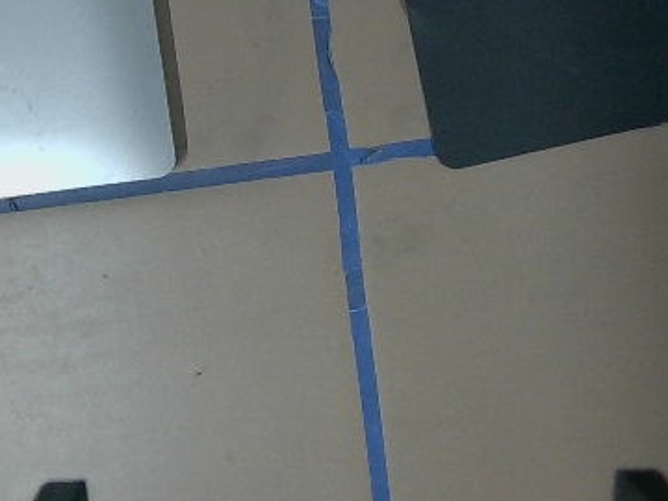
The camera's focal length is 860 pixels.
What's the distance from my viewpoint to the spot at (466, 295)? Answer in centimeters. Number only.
48.9
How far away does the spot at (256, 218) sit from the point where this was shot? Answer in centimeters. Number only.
47.4
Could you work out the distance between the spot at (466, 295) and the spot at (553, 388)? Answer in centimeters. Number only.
7.4
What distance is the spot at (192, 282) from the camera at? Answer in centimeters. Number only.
47.9
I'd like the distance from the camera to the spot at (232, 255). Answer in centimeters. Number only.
47.7
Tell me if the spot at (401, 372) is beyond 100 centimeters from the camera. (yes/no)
No.
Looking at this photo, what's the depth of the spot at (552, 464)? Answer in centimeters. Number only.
51.2
